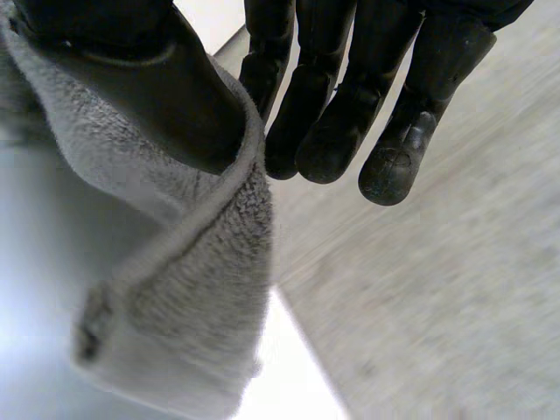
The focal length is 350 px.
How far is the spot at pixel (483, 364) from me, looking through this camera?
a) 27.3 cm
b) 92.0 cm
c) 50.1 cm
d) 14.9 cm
c

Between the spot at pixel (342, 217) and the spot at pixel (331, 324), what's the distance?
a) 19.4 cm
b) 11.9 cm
a

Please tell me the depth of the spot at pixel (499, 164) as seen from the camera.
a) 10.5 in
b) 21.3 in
b

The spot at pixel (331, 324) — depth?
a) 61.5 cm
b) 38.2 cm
a

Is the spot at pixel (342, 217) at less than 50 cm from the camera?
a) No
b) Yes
a

